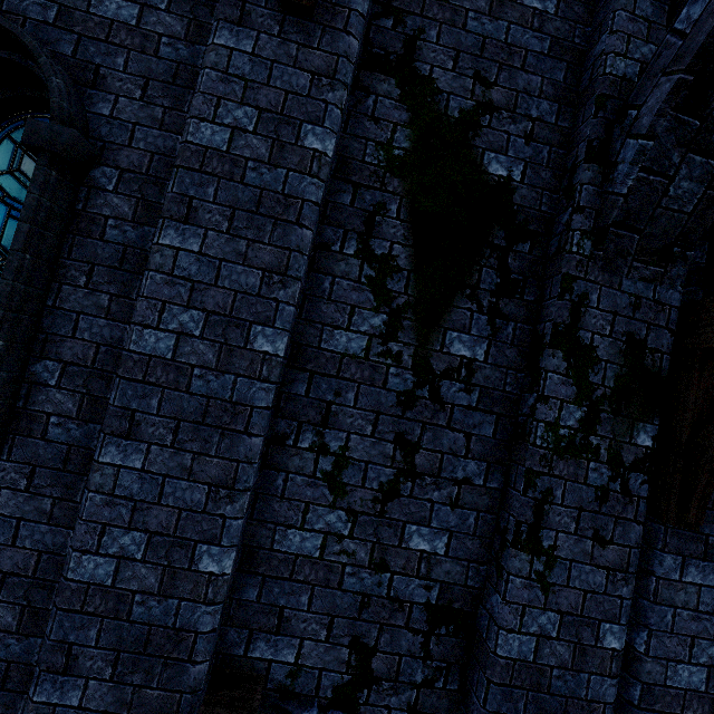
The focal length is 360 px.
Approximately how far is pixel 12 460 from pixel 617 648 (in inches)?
178

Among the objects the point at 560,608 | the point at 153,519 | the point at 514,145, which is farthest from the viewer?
the point at 514,145

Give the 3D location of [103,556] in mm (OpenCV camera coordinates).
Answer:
(-1626, 1276, 2287)

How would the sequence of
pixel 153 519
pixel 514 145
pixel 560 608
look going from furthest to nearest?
pixel 514 145 → pixel 560 608 → pixel 153 519

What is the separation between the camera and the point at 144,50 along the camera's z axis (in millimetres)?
2760

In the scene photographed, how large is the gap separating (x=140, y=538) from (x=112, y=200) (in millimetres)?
2418

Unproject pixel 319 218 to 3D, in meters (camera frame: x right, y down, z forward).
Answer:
(-0.29, -1.08, 2.78)

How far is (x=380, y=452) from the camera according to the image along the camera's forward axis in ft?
9.10

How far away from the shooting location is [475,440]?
2.85 metres

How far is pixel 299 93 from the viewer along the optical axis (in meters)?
2.56

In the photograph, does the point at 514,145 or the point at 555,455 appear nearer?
the point at 555,455

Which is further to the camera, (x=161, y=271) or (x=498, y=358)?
(x=498, y=358)

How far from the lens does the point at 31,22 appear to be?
269cm

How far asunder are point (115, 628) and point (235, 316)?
7.01ft

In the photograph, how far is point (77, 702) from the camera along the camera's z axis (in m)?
2.23

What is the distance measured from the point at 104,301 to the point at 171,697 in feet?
8.85

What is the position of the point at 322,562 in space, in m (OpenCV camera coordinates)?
(-0.26, 1.55, 2.69)

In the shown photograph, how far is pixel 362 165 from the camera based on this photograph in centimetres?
288

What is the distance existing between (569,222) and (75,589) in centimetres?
429

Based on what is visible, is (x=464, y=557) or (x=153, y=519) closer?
(x=153, y=519)

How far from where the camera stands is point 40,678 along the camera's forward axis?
222cm

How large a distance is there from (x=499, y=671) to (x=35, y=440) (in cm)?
365

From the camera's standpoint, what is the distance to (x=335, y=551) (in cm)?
271
